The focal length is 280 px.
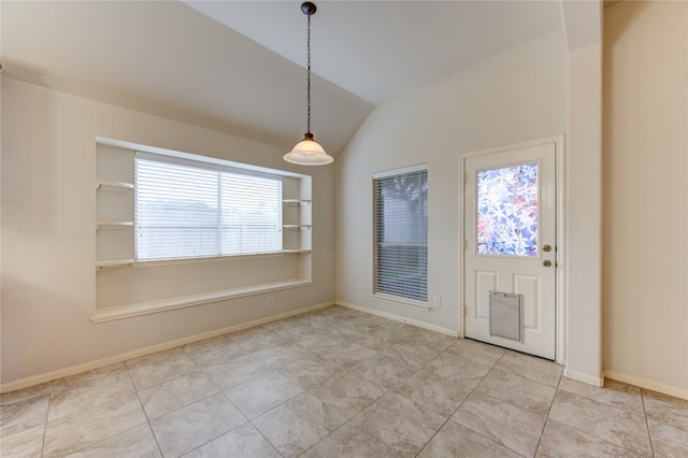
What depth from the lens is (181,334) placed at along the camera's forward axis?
330 centimetres

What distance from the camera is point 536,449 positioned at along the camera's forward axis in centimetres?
168

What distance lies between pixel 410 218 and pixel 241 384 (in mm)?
2908

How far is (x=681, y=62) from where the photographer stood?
7.25 feet

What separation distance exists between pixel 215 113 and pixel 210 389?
3.02 meters

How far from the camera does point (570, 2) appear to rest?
6.82 ft

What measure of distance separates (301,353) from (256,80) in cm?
317

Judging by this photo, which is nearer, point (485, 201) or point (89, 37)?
point (89, 37)

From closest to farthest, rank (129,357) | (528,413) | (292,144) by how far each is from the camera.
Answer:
(528,413)
(129,357)
(292,144)

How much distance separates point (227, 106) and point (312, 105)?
3.64ft

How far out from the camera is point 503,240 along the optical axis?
3.14 metres

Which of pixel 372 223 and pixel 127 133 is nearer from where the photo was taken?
pixel 127 133

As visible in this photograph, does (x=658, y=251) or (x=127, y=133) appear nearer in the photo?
(x=658, y=251)

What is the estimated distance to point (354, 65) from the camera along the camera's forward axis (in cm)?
328

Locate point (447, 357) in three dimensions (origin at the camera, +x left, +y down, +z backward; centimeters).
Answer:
(-110, 136, -291)

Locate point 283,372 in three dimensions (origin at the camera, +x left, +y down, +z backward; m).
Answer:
(0.58, 1.37, -2.63)

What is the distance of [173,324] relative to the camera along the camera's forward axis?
3236mm

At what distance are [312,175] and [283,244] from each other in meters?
1.27

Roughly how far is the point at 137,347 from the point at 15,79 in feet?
8.94

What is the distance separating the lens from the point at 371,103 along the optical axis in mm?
4250

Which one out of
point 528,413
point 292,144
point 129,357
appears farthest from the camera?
point 292,144

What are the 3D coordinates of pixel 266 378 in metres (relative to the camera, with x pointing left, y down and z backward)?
(0.71, 1.37, -2.52)

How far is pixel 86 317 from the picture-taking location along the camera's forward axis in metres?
2.71
